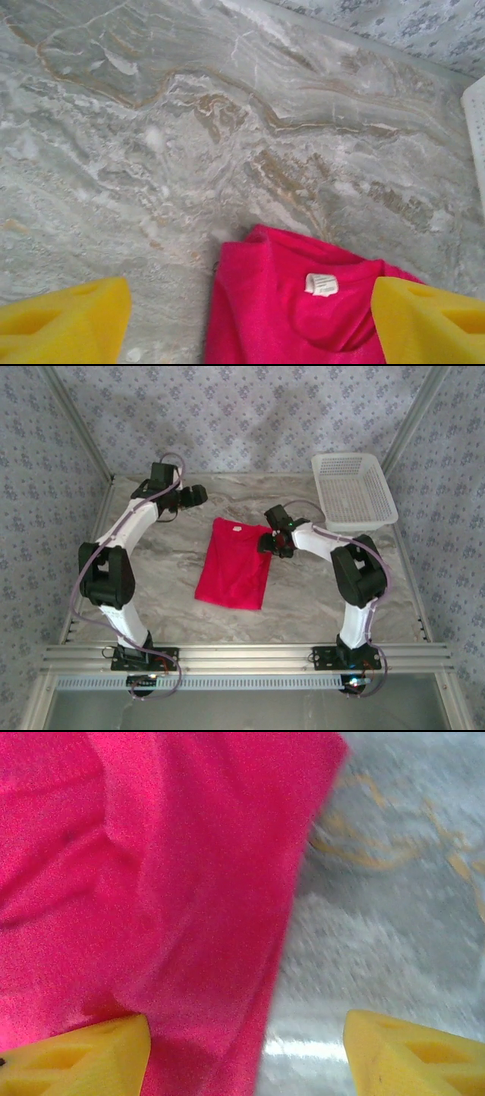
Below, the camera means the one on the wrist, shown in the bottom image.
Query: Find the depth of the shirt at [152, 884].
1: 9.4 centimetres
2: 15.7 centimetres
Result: 1
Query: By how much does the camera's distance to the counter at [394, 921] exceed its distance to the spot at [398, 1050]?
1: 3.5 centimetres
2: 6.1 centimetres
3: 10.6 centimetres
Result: 1
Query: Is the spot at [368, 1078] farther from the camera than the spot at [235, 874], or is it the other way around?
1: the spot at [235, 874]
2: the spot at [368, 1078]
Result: 1
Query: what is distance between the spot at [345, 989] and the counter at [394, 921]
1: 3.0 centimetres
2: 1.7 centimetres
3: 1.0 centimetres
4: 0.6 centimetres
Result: 1
